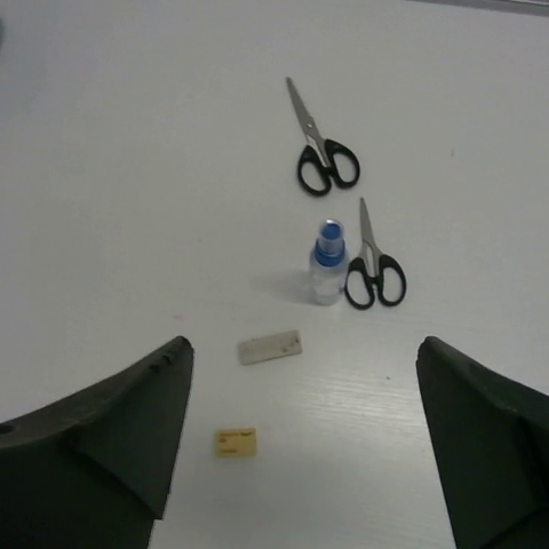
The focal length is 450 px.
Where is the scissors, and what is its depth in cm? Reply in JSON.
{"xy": [320, 154], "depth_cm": 46.8}
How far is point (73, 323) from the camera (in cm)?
41.4
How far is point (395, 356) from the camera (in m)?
0.403
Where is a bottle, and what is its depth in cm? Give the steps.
Pixel: (328, 262)
Opposite edges: (310, 260), (347, 263)
Span in the image = sqrt((347 - 310)^2 + (263 - 260)^2) = 37 px
Real span: about 2.8 cm
Distance from the camera = focal length * real span / span in the image = 450 * 2.8 / 37 = 34.1 cm
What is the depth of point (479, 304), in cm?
41.7
